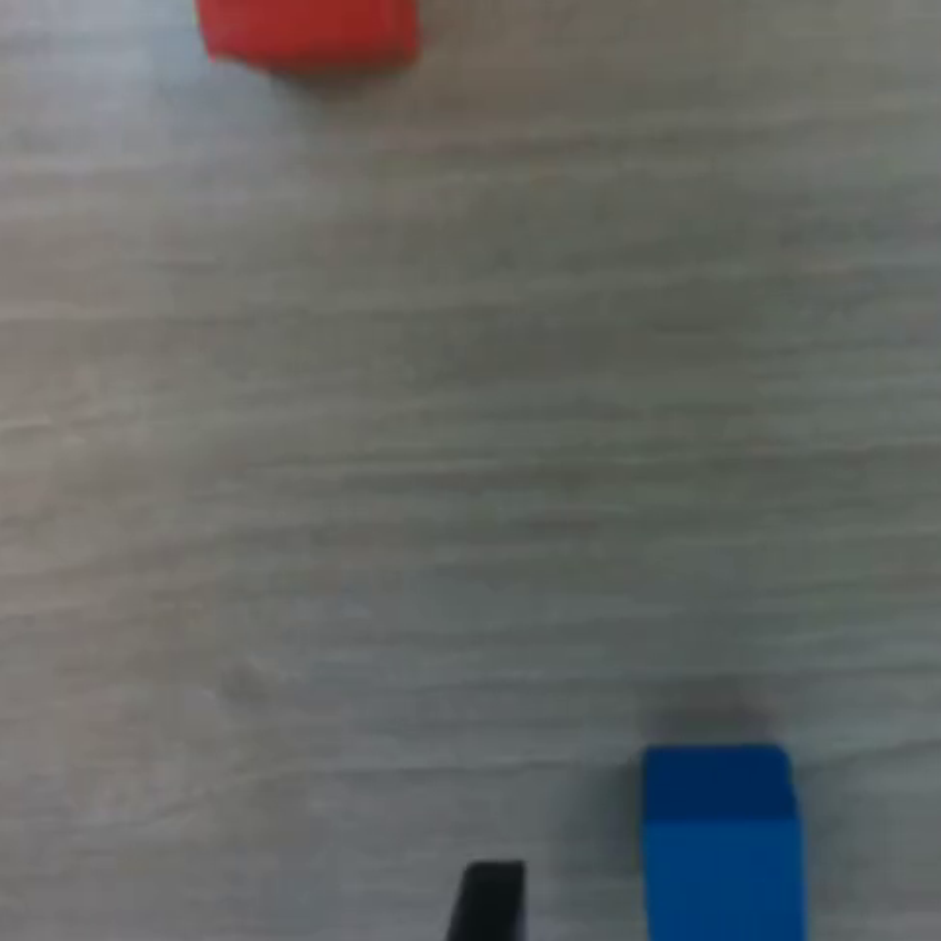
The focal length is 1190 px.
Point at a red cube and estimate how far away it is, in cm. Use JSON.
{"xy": [277, 34], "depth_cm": 16.0}
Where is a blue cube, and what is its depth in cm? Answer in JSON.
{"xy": [722, 838], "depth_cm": 18.4}
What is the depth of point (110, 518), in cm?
20.2
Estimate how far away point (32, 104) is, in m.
0.187
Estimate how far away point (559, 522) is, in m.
0.201
